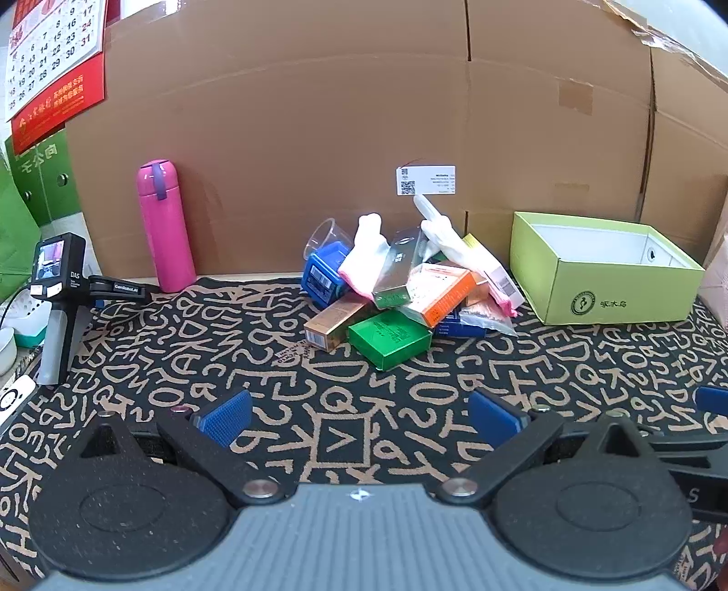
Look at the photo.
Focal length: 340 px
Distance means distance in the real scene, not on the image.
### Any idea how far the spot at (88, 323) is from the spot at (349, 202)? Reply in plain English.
The segment joining the spot at (88, 323) and the spot at (349, 202) has a length of 0.389 metres.

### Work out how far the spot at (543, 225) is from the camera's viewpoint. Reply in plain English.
Relative to the camera, the spot at (543, 225) sits at a depth of 0.432 metres.

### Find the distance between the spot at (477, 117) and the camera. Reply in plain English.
The camera depth at the spot at (477, 117) is 0.364 metres.

